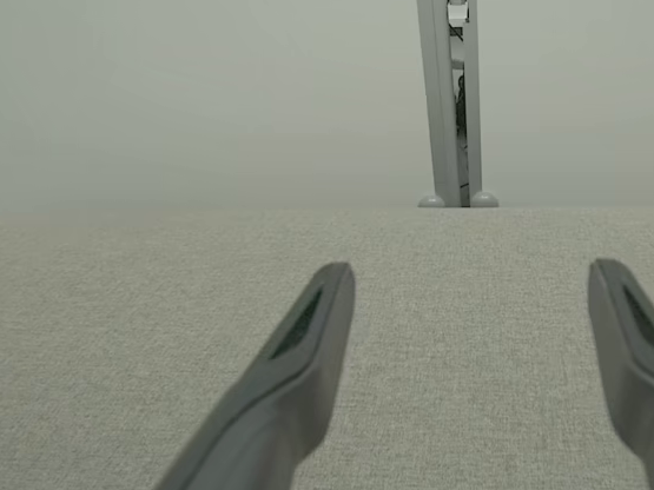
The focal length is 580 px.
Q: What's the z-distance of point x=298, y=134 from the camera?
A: roughly 80.4 centimeters
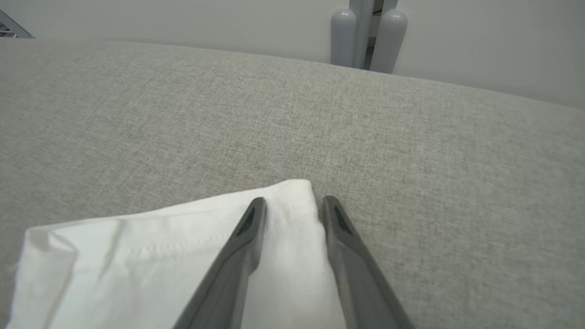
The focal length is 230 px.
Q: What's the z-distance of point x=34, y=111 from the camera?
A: roughly 17.9 centimeters
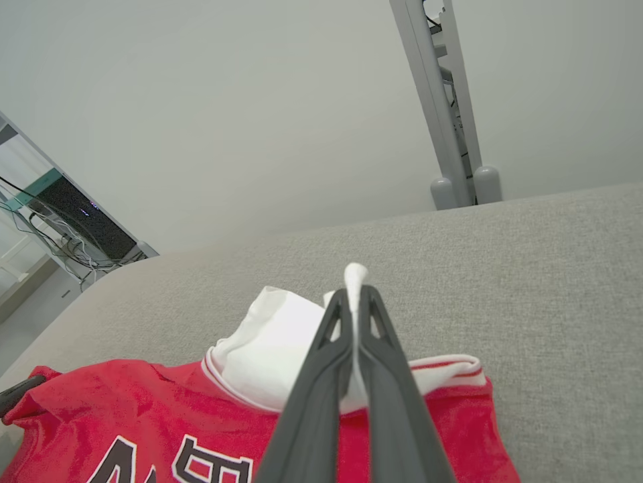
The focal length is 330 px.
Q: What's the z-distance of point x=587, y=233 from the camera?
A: roughly 21.4 centimeters
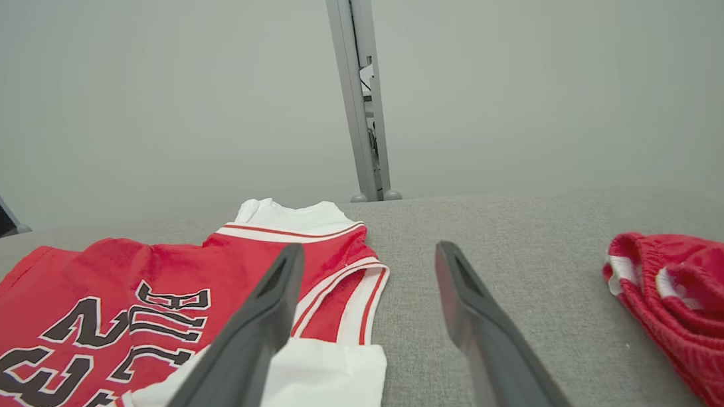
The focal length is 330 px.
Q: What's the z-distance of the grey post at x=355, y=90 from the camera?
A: roughly 62.1 centimeters
